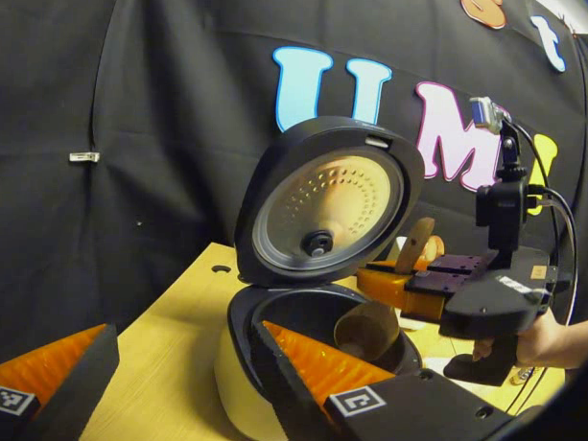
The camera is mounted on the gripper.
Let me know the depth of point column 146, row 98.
0.725 m

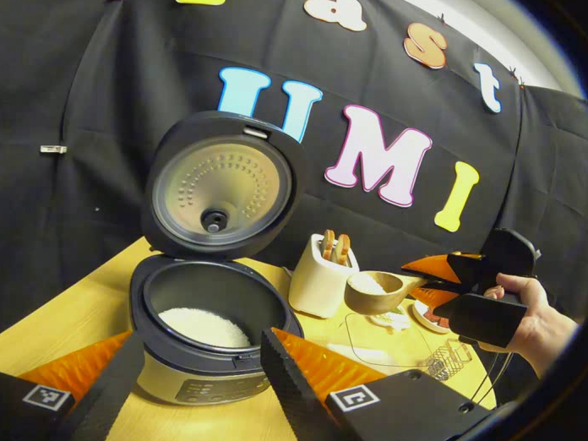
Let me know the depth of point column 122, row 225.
0.795 m

